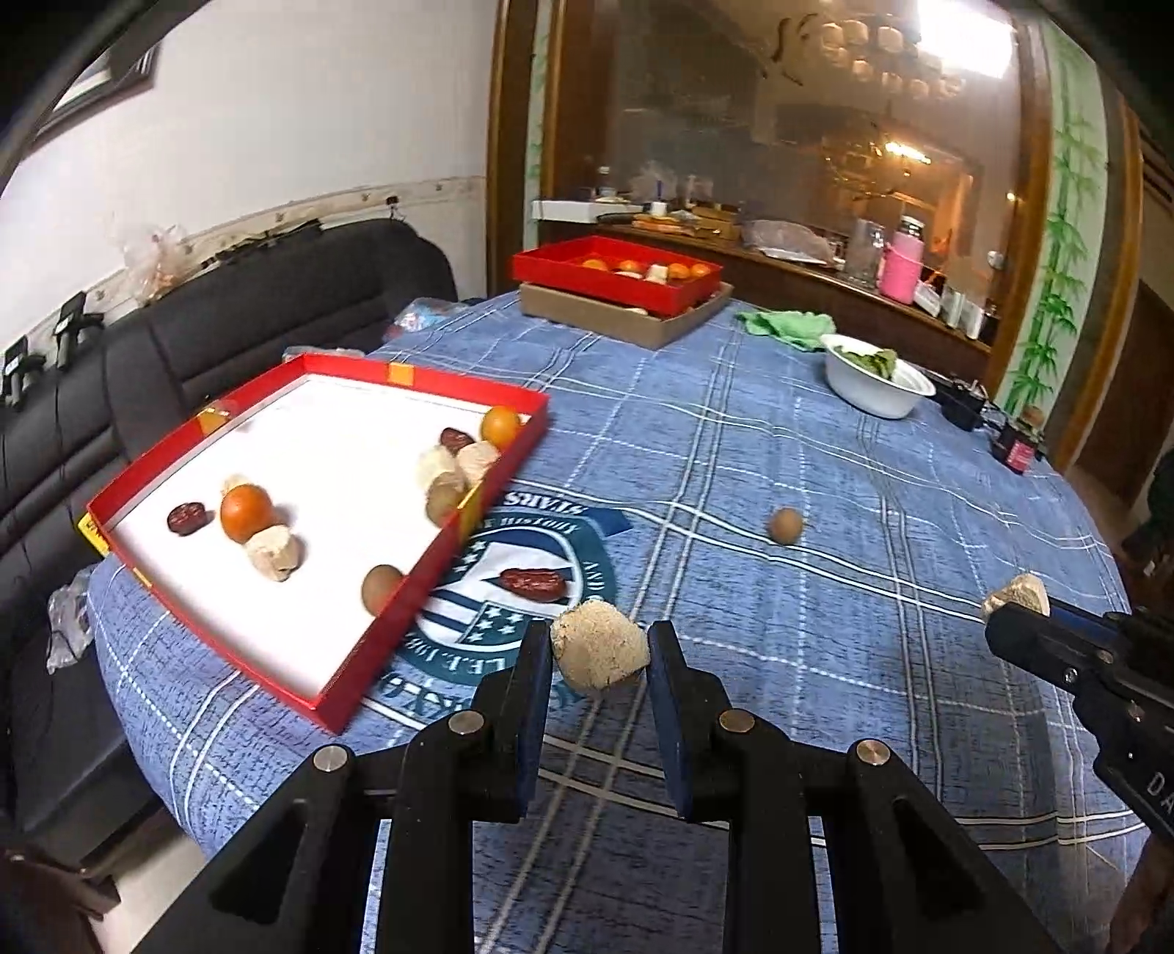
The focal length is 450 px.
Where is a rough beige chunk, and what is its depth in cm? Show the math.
Position in the image: (596, 643)
Opposite edges: (577, 606), (618, 682)
Apparent span = √((618 - 577)² + (682 - 606)²) = 86 px
Physical span ≈ 2.3 cm
Depth = focal length · physical span / apparent span = 450 · 2.3 / 86 = 12.0 cm
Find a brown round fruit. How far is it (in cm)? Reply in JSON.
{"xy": [246, 508], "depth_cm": 19.2}
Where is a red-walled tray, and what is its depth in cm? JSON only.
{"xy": [328, 432], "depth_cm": 30.1}
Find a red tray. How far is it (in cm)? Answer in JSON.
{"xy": [556, 266], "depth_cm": 50.5}
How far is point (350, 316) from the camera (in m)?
1.01
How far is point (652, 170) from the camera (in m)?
0.96
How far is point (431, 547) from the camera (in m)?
0.20
